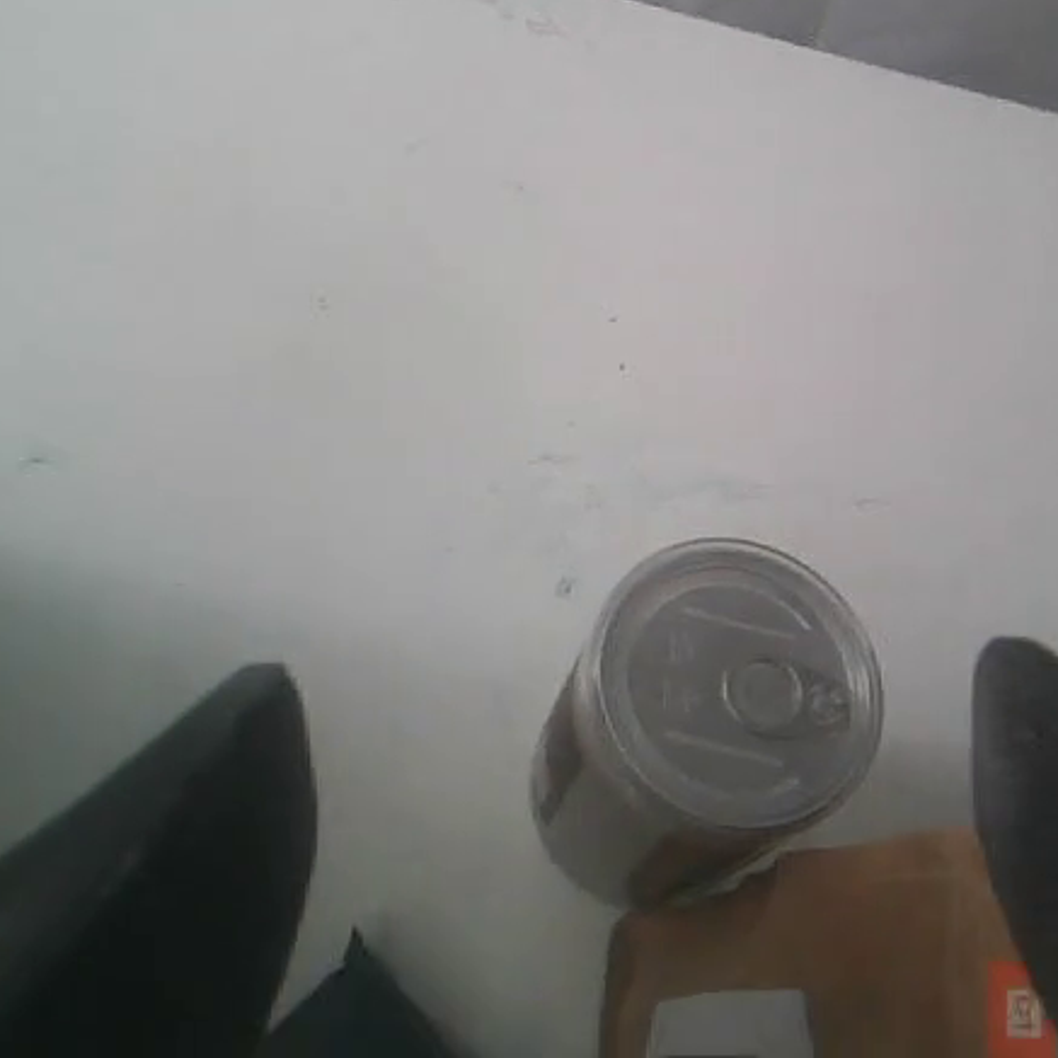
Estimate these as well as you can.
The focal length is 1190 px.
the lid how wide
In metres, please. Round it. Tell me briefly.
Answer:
0.07 m wide.
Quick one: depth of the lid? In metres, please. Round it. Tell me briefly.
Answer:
Its depth is about 0.30 m.
